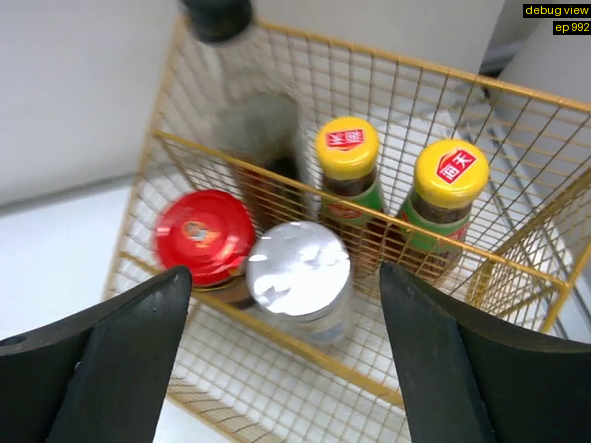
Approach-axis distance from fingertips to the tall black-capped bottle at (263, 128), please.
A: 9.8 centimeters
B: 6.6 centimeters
A
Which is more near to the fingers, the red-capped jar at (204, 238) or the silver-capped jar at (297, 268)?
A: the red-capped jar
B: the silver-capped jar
B
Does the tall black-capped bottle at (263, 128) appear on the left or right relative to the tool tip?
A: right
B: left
B
